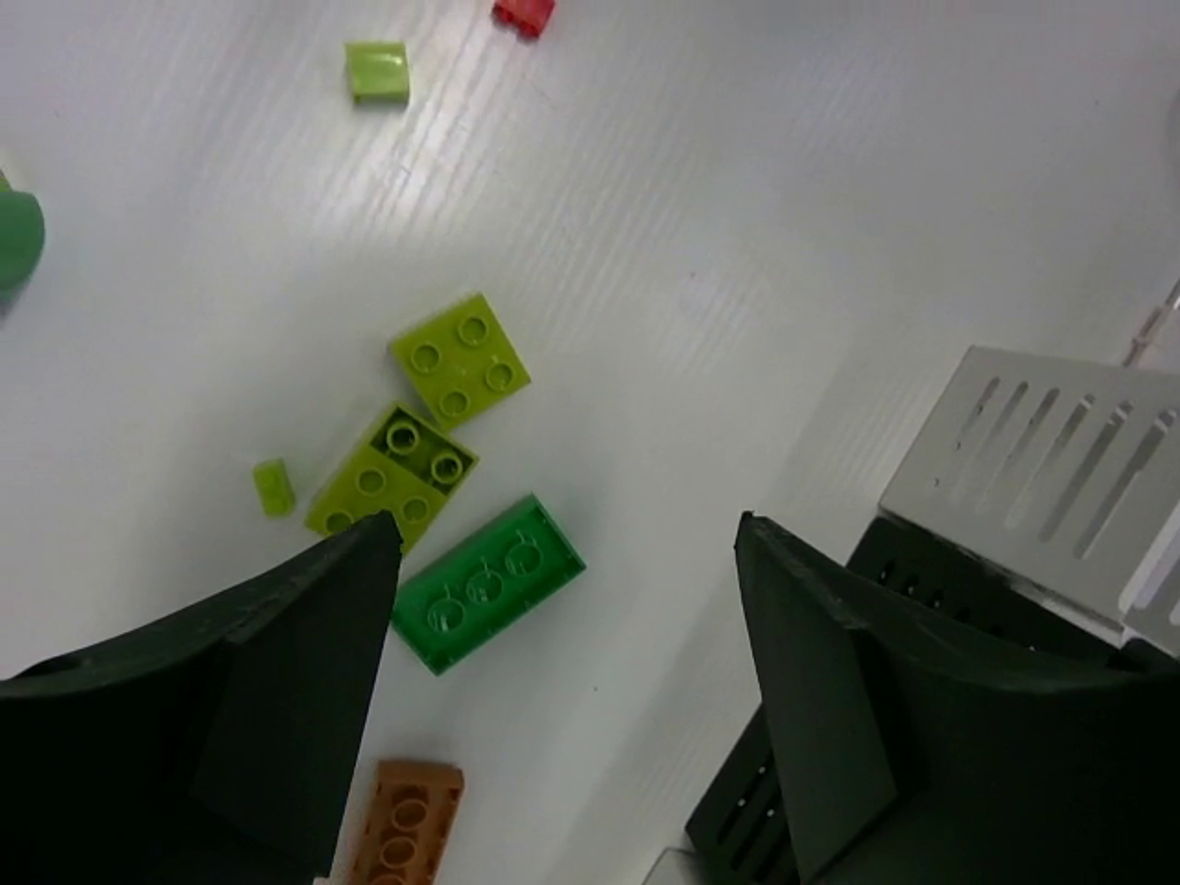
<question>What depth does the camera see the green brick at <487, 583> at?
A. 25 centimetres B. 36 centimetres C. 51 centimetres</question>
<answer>A. 25 centimetres</answer>
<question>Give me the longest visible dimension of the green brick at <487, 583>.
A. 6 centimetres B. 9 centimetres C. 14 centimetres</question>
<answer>A. 6 centimetres</answer>
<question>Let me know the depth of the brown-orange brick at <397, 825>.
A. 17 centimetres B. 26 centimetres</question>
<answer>B. 26 centimetres</answer>
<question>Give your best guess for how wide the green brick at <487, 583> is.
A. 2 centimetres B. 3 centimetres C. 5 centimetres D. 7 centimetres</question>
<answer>B. 3 centimetres</answer>
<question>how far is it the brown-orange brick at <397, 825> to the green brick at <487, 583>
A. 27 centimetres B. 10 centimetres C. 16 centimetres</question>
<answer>B. 10 centimetres</answer>
